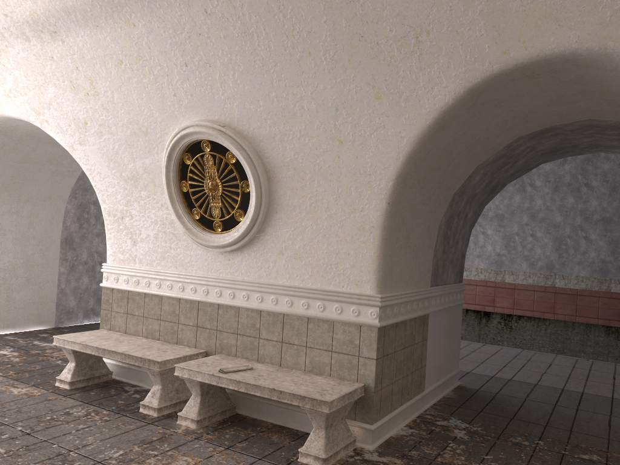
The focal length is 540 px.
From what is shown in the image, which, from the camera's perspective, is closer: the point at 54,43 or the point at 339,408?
the point at 339,408

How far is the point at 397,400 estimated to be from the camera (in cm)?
474

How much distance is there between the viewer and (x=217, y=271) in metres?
5.17

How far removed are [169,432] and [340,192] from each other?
7.86 feet

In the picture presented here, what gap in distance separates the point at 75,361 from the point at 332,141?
3.47 m

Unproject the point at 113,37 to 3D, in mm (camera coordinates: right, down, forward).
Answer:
(-1713, -1697, 4681)

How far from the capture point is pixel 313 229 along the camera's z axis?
4.58 meters

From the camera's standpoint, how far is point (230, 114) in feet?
15.2

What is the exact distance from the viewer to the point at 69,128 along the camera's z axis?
576 centimetres

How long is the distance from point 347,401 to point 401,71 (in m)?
2.45

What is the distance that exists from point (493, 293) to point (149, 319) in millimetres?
8367

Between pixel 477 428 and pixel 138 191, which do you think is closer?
pixel 477 428

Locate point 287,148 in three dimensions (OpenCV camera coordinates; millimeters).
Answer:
(-185, -707, 4496)

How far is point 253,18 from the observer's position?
13.0 ft

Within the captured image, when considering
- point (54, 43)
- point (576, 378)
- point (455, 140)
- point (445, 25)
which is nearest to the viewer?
point (445, 25)

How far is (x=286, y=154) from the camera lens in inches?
178

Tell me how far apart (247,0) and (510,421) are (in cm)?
444

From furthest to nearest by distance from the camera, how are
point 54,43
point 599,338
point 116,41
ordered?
1. point 599,338
2. point 54,43
3. point 116,41

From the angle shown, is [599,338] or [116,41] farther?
[599,338]

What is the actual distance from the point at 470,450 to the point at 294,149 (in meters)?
2.86

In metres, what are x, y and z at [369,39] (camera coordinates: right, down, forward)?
(0.41, -1.33, 3.69)

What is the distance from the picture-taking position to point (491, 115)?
4.22 meters

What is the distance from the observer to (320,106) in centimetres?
417
